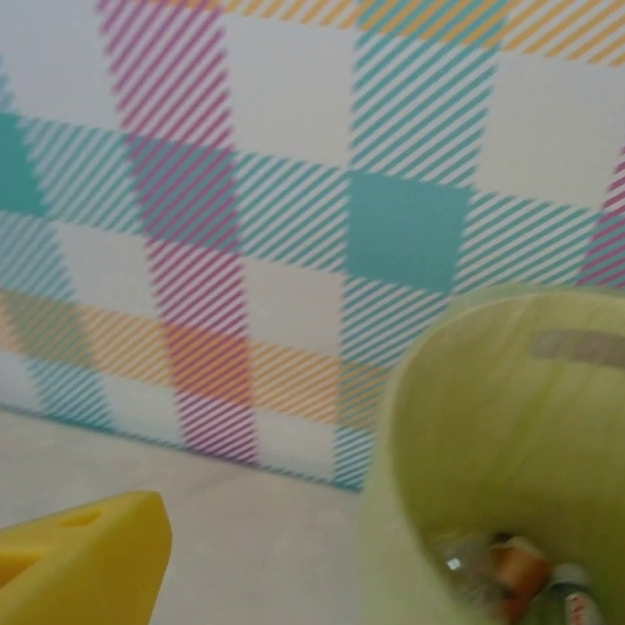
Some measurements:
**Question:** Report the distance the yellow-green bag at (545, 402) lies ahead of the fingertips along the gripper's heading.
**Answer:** Ignoring sideways offset, the yellow-green bag at (545, 402) is ahead of the fingertips along the approach axis by 246 mm.

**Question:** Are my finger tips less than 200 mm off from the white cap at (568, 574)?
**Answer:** no

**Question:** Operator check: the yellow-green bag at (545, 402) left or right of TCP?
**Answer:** To line up with the yellow-green bag at (545, 402), the gripper must shift right.

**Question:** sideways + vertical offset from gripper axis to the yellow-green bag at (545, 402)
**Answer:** To line the gripper up with the yellow-green bag at (545, 402) in its own frame, it should move 111 mm to the right and 150 mm down.

